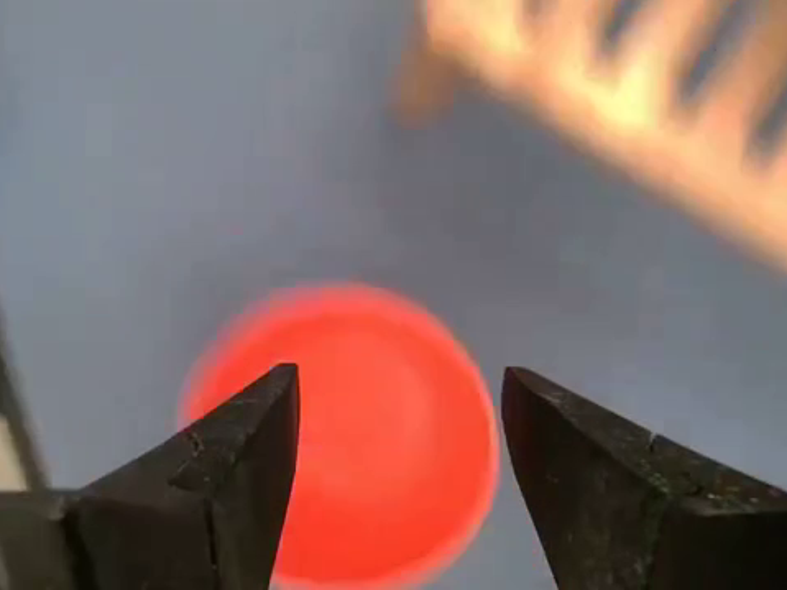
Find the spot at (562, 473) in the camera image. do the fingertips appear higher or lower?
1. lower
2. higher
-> 2
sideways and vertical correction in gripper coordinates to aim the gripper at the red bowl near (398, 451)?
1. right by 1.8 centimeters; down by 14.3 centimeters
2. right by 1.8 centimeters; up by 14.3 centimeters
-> 1
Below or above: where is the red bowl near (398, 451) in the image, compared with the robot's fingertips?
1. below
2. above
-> 1
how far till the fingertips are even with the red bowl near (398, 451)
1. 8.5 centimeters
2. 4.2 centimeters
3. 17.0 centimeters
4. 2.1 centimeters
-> 3
